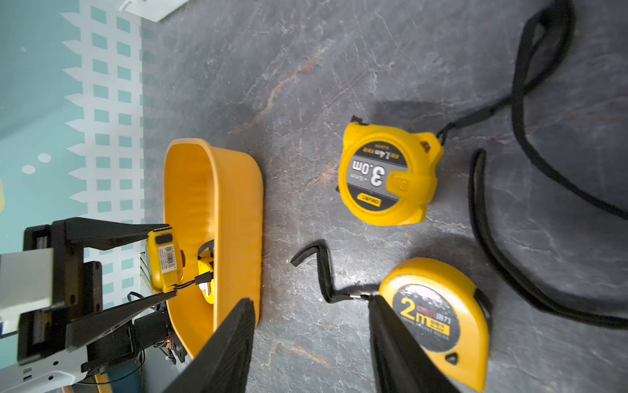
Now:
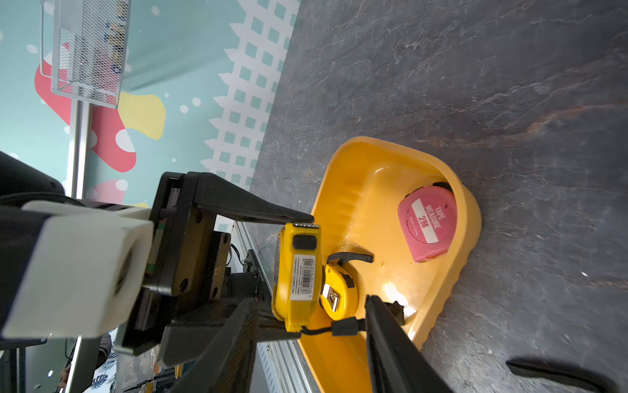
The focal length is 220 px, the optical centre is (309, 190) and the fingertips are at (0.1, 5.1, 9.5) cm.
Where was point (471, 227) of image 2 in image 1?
[231, 179]
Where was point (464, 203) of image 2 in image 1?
[213, 163]
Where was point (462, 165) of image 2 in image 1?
[250, 140]
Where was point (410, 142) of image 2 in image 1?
[225, 135]
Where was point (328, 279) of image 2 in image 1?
[200, 269]
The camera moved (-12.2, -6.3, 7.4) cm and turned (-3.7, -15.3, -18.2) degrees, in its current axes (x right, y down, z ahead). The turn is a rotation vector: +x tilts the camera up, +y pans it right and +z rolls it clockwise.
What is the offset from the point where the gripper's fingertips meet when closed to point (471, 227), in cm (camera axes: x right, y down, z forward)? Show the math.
Match in image 1: (231, 179)
Lens distortion: small
Without the rotation = (231, 179) rotated by (3.7, 15.3, 18.2) degrees = (301, 152)
Disparity in x = 301 - 471 = -170 px
Pixels from centre = 301 - 309 = -8 px
Depth = (focal length × move right - pixels from centre × move ahead) / disparity = (220 × (-12.2) - (-8) × 7.4) / (-170) = (-2684 - (-59.2)) / (-170) = -2624.8 / (-170) = 15.4 cm
Right of the camera = (x - centre x) × depth / focal length = (471 - 309) × 15.4 / 220 = 11.3 cm
Down from the camera = (y - centre y) × depth / focal length = (227 - 190) × 15.4 / 220 = 2.6 cm
From the fingertips = (right, down, depth) - fingertips = (11.3, 2.6, 15.4) - (0.1, 5.1, 9.5) = (11.2, -2.5, 5.9) cm
Between the fingers? no
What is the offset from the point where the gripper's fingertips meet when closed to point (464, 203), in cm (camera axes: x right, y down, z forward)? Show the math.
Match in image 1: (213, 163)
Lens distortion: small
Without the rotation = (213, 163) rotated by (3.7, 15.3, 18.2) degrees = (290, 133)
Disparity in x = 290 - 464 = -174 px
Pixels from centre = 290 - 309 = -19 px
Depth = (focal length × move right - pixels from centre × move ahead) / disparity = (220 × (-12.2) - (-19) × 7.4) / (-174) = (-2684 - (-140.6)) / (-174) = -2543.4 / (-174) = 14.6 cm
Right of the camera = (x - centre x) × depth / focal length = (464 - 309) × 14.6 / 220 = 10.3 cm
Down from the camera = (y - centre y) × depth / focal length = (203 - 190) × 14.6 / 220 = 0.9 cm
From the fingertips = (right, down, depth) - fingertips = (10.3, 0.9, 14.6) - (0.1, 5.1, 9.5) = (10.2, -4.2, 5.1) cm
Between the fingers? no
